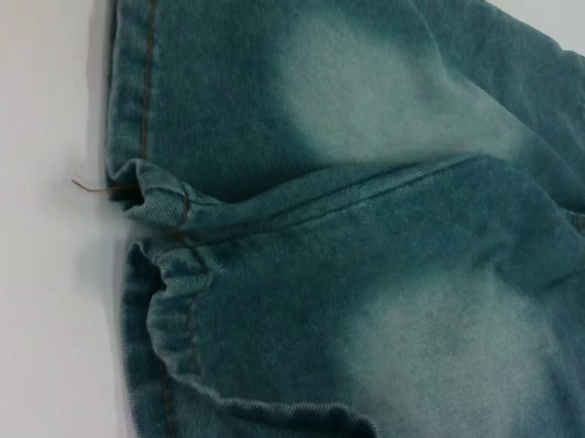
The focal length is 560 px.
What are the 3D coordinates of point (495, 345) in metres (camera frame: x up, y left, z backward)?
(-0.070, -0.117, -0.315)

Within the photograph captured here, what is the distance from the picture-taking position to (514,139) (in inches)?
14.21

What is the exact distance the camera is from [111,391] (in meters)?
0.19

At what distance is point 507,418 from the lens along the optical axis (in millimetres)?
307

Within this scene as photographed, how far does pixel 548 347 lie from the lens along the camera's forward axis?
1.137ft

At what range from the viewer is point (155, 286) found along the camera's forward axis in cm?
19.6

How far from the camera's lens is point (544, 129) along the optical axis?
1.364 feet

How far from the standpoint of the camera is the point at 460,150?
0.33 m

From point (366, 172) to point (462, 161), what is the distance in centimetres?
7.1

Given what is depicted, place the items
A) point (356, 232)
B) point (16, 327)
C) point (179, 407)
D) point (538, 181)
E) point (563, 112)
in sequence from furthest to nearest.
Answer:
point (563, 112) → point (538, 181) → point (356, 232) → point (179, 407) → point (16, 327)

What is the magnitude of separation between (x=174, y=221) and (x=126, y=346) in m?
0.05

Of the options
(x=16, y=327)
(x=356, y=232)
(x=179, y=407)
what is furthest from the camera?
(x=356, y=232)

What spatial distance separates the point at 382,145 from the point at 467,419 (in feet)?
0.49

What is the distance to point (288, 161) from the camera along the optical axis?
255 mm

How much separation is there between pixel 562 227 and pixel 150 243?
26.7 centimetres

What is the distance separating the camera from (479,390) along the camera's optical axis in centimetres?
29.8

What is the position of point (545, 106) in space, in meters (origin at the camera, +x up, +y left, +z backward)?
(0.087, -0.194, -0.422)

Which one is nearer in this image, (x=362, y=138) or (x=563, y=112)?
(x=362, y=138)

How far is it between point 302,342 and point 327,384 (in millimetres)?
22

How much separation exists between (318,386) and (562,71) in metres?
0.34

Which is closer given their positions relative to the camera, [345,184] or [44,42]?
[44,42]

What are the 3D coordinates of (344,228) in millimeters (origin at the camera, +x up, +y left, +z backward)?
(-3, -25, -243)

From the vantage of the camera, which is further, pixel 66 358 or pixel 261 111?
pixel 261 111
